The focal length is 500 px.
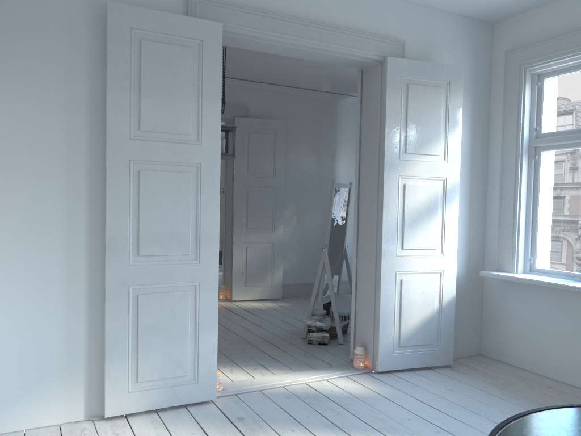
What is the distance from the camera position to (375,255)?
380 centimetres

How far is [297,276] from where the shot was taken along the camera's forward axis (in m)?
6.94

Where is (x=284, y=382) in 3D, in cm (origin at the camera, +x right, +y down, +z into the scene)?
(-4, 109, 353)

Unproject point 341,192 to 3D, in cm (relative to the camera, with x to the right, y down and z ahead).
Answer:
(49, -33, 481)

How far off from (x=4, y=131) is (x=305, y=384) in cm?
244

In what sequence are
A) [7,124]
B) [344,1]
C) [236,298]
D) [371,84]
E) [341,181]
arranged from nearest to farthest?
[7,124] → [344,1] → [371,84] → [236,298] → [341,181]

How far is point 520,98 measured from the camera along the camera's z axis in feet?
12.9

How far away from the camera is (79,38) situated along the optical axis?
276 cm

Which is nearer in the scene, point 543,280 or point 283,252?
point 543,280

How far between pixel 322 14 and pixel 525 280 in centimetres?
240

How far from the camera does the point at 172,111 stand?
2949 mm

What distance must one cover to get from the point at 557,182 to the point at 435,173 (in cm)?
92

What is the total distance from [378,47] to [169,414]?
2.86 metres

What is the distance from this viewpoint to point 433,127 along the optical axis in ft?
12.5

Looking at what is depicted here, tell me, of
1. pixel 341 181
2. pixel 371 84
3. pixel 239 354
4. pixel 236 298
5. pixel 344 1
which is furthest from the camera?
pixel 341 181

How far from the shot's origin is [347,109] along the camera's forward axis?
7186 millimetres

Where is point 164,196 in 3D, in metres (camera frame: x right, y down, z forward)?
(-0.74, -0.18, 2.95)

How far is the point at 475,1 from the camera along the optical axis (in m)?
3.80

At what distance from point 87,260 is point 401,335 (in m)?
2.30

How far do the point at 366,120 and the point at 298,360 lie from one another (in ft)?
6.49

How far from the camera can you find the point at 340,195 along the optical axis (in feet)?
15.7

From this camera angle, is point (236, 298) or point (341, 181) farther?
point (341, 181)

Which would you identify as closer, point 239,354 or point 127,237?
point 127,237
